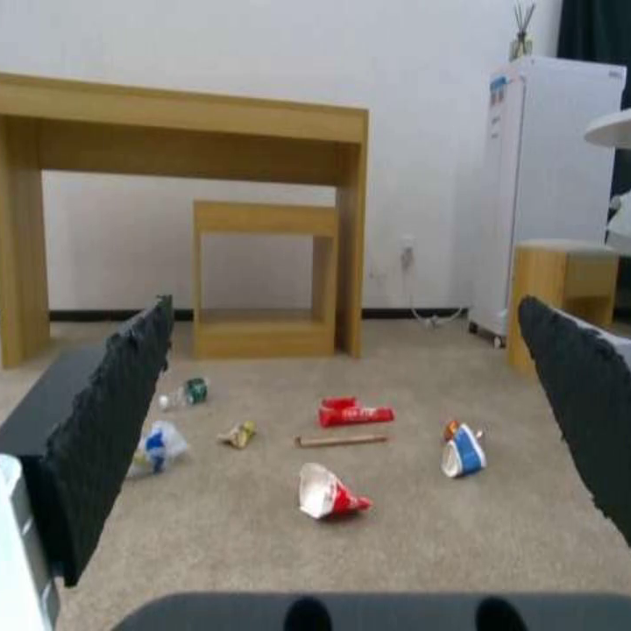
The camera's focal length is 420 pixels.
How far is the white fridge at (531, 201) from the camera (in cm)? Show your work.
Physical size ≈ 60.4 cm
Opposite edges: (482, 196), (607, 211)
Size in pixels = √((607 - 482)² + (211 - 196)²) = 126 px
Depth = focal length × physical size / size in pixels = 420 × 60.4 / 126 = 201.3 cm
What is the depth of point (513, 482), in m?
1.025
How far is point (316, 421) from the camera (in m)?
1.265
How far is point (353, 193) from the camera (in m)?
1.794
